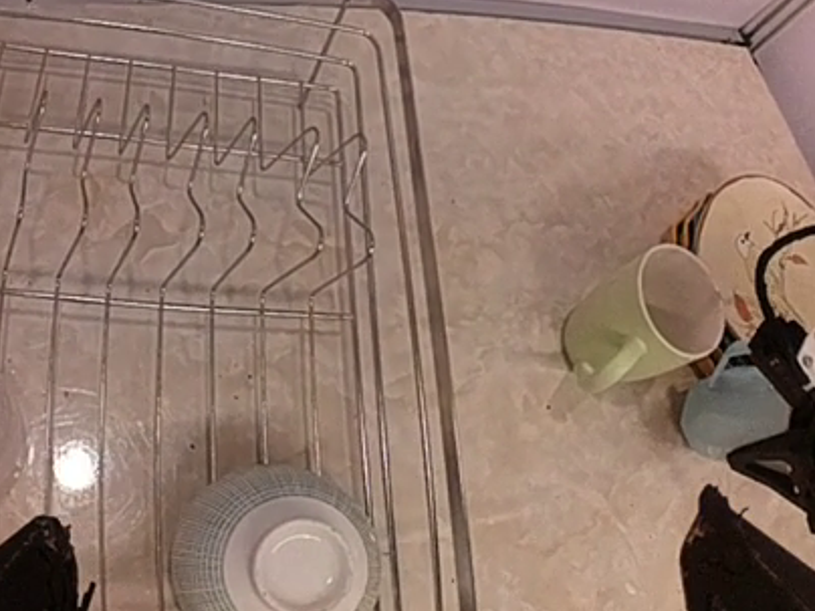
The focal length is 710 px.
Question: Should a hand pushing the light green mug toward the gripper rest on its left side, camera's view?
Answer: No

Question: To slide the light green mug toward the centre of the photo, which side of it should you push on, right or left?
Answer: Right

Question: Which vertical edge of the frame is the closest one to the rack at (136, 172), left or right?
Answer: Left

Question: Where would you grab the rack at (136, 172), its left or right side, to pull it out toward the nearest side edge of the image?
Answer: Left

